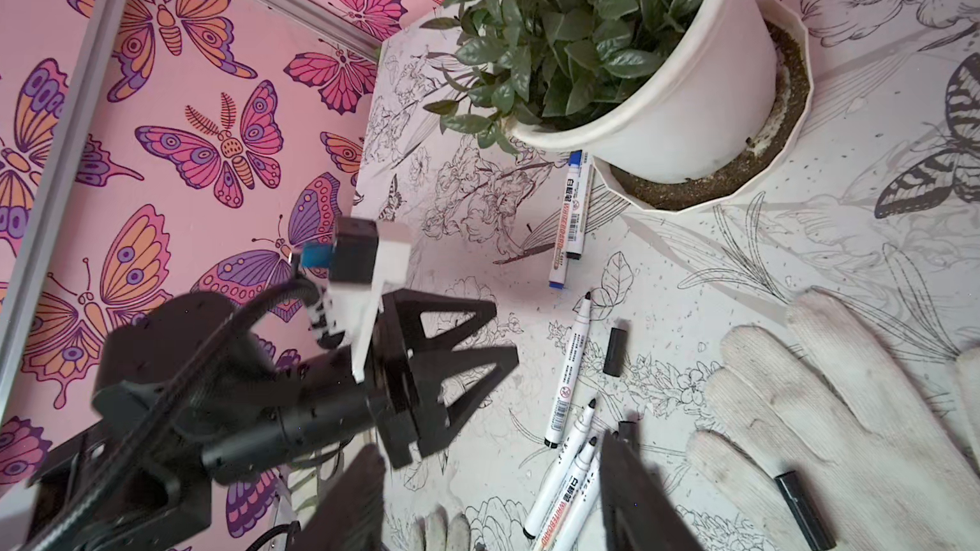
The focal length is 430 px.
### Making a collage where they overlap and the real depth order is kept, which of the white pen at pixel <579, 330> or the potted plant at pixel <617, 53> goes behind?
The white pen

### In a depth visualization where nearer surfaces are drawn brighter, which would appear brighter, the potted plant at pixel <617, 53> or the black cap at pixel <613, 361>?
The potted plant

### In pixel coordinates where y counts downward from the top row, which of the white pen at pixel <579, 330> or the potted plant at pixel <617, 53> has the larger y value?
The white pen

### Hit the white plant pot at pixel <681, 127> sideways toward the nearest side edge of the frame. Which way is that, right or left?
Right

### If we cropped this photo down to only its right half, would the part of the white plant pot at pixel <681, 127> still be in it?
Yes

